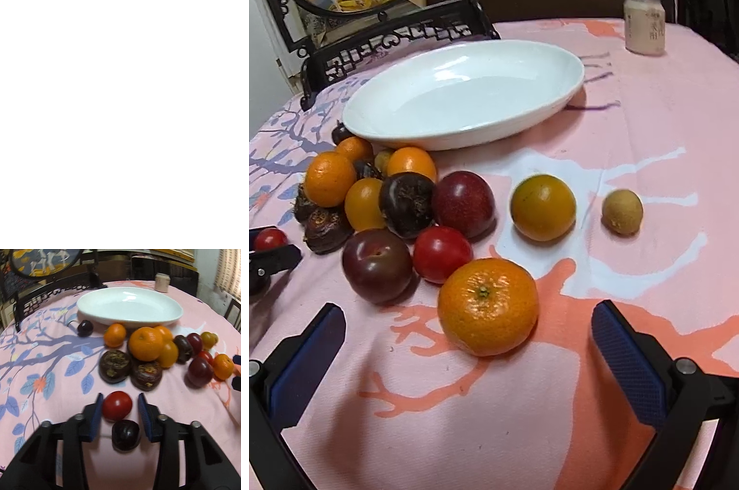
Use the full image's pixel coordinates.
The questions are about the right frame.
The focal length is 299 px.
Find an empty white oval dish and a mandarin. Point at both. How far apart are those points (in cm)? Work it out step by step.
Empty white oval dish: at (465, 98), depth ≈ 30.5 cm
Mandarin: at (487, 306), depth ≈ 11.5 cm
Difference in the image plane ≈ 16.8 cm
Depth difference = 30.5 - 11.5 = 19.0 cm
Distance = √(difference in the image plane² + depth difference²) = √(16.8² + 19.0²) = 25.4 cm
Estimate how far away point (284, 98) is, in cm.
119.4
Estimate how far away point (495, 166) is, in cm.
22.1
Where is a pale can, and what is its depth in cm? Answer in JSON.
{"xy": [646, 25], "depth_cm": 29.6}
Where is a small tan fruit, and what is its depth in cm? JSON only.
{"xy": [623, 212], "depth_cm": 14.6}
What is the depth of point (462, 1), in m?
0.447
